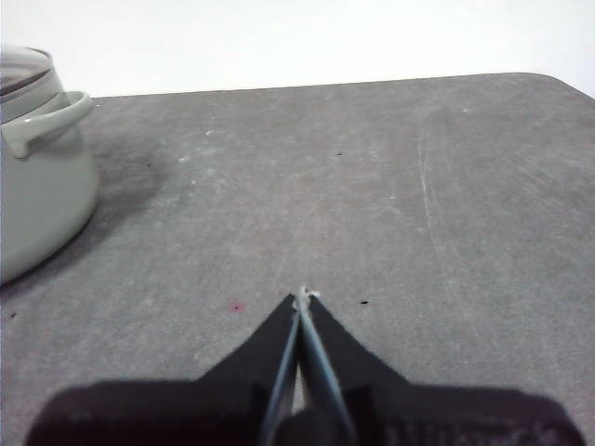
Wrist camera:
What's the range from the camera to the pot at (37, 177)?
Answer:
12.1 inches
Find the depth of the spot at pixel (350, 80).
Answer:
28.5 inches
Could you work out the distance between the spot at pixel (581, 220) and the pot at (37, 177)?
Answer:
17.1 inches
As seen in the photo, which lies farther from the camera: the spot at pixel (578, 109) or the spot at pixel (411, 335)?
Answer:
the spot at pixel (578, 109)
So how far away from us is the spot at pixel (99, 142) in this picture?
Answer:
22.0 inches
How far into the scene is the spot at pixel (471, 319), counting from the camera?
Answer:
10.8 inches
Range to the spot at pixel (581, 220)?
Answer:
14.1 inches
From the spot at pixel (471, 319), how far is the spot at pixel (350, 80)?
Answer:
21.5 inches
